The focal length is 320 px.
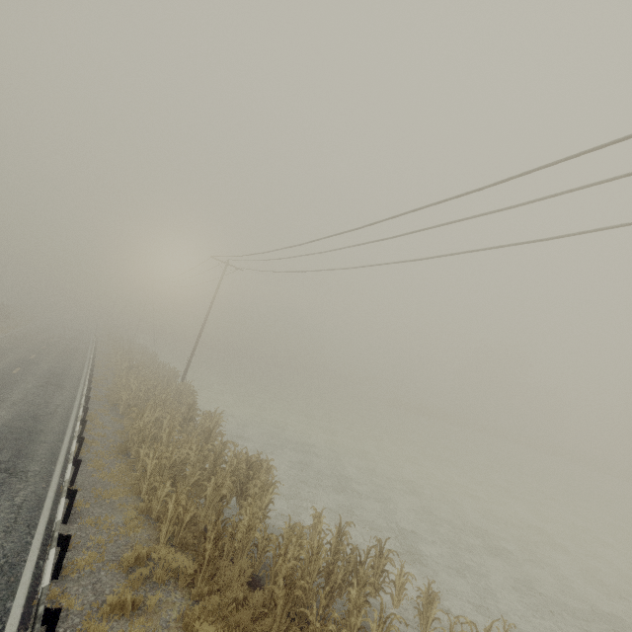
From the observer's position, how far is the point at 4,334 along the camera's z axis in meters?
32.6

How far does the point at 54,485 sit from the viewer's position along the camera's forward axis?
32.8ft

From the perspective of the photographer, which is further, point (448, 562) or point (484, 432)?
point (484, 432)

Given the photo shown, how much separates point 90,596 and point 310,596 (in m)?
4.93

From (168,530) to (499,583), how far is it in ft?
39.8

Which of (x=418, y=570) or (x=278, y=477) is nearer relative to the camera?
(x=418, y=570)

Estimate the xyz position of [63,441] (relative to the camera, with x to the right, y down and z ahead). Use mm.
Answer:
(-10324, 5152, 12930)

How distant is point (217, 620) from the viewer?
6723 mm

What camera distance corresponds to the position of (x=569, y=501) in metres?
27.7

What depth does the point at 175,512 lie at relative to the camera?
9.05 metres

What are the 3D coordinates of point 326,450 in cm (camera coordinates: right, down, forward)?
(75, 974, 2283)

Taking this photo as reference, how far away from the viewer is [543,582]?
42.0 ft

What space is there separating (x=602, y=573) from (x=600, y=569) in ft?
1.51

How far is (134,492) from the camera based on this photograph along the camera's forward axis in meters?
10.8

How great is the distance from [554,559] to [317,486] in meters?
11.8

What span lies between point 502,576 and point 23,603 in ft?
49.8

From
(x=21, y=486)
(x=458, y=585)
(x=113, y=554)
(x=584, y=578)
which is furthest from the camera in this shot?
(x=584, y=578)

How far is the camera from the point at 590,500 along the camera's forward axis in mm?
29969

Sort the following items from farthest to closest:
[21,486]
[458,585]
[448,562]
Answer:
[448,562] → [458,585] → [21,486]

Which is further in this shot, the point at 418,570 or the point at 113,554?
the point at 418,570
